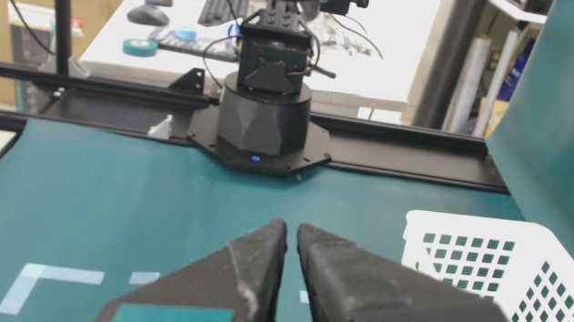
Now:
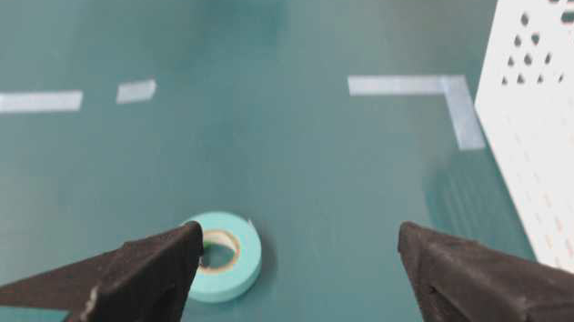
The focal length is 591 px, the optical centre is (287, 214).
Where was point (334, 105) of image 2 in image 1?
[288, 309]
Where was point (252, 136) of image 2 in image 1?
hidden
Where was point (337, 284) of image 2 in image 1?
out of view
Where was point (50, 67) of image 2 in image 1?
[82, 252]
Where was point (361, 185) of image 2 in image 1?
out of view
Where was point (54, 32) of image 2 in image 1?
[88, 228]
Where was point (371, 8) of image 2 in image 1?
hidden
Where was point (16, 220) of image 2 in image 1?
out of view
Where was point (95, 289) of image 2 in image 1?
on the gripper
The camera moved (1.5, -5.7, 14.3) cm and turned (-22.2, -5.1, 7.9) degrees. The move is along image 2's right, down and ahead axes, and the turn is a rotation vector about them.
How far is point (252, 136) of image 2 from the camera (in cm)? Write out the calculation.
In image 1: hidden, so can't triangulate
Depth by eye ≈ 40.2 cm
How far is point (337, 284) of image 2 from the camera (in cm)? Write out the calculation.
In image 1: out of view, so can't triangulate
Depth by eye ≈ 33.4 cm
